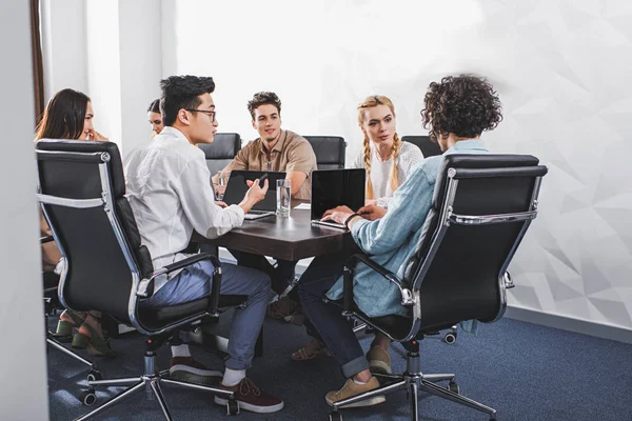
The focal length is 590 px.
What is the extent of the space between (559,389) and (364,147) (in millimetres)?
1665

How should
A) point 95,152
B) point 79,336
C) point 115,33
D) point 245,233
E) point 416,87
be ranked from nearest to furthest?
1. point 95,152
2. point 245,233
3. point 79,336
4. point 416,87
5. point 115,33

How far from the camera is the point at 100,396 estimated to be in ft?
8.87

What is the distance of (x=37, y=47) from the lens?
18.8ft

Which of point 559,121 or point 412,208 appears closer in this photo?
point 412,208

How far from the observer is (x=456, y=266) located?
2.10m

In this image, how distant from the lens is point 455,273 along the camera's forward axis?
2.12m

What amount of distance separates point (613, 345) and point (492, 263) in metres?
1.88

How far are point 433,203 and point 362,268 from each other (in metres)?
0.48

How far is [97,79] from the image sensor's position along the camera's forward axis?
6.02 metres

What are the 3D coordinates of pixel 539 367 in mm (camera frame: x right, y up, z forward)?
(1199, -843, 3152)

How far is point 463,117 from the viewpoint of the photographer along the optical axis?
2189 mm

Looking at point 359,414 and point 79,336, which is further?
point 79,336

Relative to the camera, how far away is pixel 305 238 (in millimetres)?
2234

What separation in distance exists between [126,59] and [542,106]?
3.99 metres

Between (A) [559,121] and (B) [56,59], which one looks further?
(B) [56,59]

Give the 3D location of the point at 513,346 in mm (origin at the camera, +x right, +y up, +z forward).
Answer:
(1165, -804, 3471)

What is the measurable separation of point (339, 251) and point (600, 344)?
2113 mm

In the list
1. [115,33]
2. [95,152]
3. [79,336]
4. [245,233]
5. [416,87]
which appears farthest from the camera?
[115,33]

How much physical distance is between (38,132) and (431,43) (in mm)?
2718

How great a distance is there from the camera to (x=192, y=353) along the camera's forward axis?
127 inches

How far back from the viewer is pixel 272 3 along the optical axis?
529 centimetres

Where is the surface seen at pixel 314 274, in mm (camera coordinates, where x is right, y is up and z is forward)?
(-7, -289, 2672)
